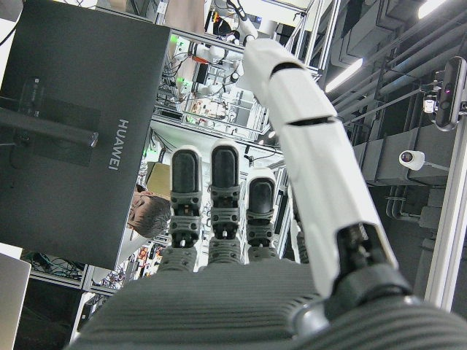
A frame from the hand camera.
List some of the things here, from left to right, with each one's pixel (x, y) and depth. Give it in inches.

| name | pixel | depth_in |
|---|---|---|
| silver panel | [14, 273] | 29.1 |
| black monitor | [87, 69] | 27.3 |
| black camera | [452, 97] | 20.8 |

